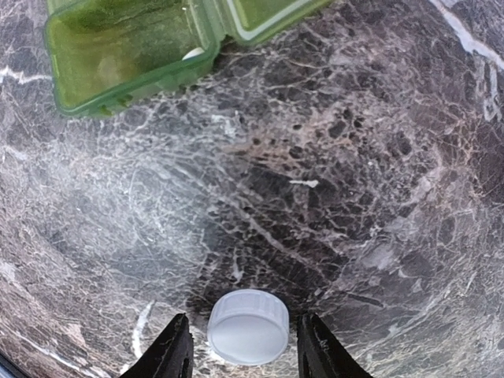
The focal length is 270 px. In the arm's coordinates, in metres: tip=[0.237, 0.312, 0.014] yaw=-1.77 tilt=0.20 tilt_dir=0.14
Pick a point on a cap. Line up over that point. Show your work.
Cap: pixel (249, 319)
Spot straight below the gripper: (245, 326)
Error right in the image ≈ 0.002 m
Error up in the image ≈ 0.013 m
Image right, in the arm's axes = (cos(yaw), sin(yaw)) = (cos(-1.77), sin(-1.77)) = (-0.198, -0.980)
Image up, in the arm's axes = (-sin(yaw), cos(yaw)) = (0.980, -0.198)
Move = error right × image right + error up × image up = 0.002 × (-0.198, -0.980) + 0.013 × (0.980, -0.198) = (0.012, -0.005) m
New position = tip + move = (0.237, 0.312) + (0.012, -0.005) = (0.249, 0.307) m
Distance to move = √(0.012² + (-0.005)²) = 0.013 m
Lined up already (within 0.02 m)? 0.013 < 0.02, so yes
